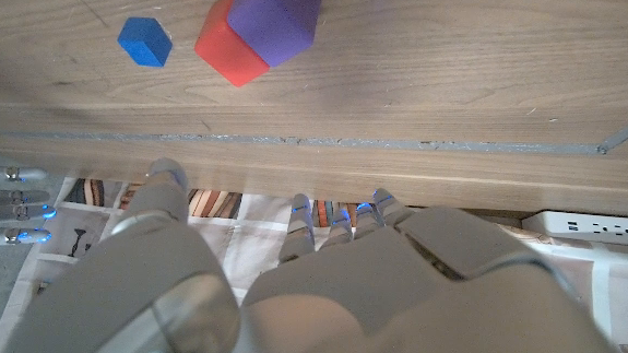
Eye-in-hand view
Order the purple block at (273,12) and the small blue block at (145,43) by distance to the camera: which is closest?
That would be the purple block.

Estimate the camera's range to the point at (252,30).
It's roughly 15.2 cm from the lens.

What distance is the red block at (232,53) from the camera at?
16.8 cm or so.

